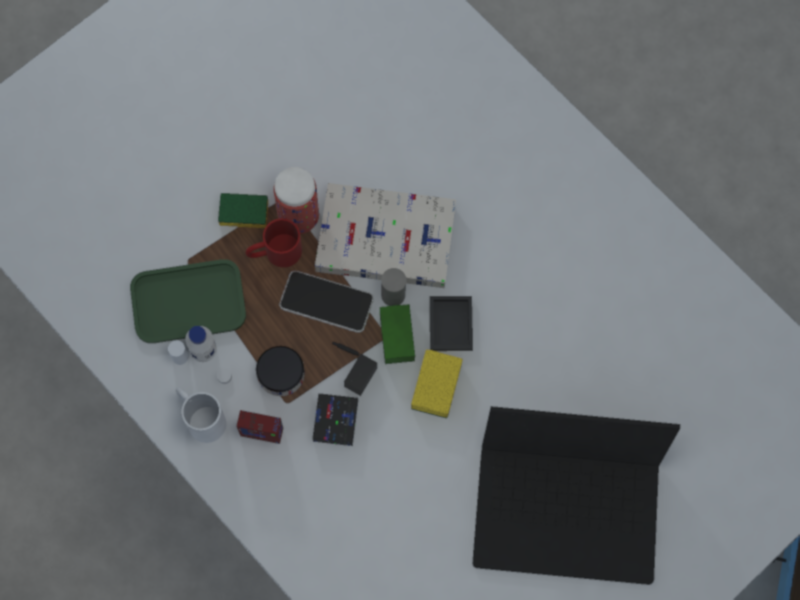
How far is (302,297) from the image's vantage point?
106.35 inches

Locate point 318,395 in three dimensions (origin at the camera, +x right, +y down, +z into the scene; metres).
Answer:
(-0.142, 0.167, 2.628)

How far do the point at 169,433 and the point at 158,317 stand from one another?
212 mm

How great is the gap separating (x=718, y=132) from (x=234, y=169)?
1.412m

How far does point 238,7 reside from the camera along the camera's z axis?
2.885 metres

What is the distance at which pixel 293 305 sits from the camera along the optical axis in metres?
2.696

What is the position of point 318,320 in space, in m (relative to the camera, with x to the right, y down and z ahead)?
(-0.146, 0.037, 2.693)

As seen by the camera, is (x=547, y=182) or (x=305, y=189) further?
(x=547, y=182)

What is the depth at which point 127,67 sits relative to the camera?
2.844m

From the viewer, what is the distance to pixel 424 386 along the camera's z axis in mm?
2627

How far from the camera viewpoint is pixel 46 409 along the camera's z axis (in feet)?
11.286

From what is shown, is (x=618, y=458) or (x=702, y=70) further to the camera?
(x=702, y=70)

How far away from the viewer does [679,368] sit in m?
2.683

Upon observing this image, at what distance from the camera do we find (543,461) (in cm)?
261.6

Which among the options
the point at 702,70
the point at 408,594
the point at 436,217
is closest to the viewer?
the point at 408,594

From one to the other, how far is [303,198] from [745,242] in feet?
4.585

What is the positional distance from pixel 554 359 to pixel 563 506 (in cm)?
26.6
